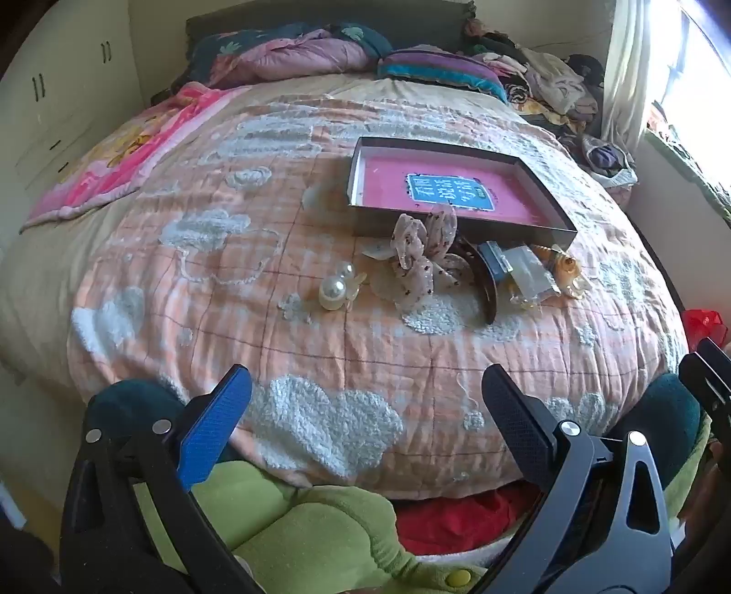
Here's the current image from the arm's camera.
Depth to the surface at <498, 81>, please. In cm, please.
That's 96.9 cm.
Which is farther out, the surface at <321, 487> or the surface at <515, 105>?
The surface at <515, 105> is deeper.
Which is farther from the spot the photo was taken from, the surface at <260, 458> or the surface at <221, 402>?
The more distant is the surface at <260, 458>.
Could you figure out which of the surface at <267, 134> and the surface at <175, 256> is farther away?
The surface at <267, 134>.
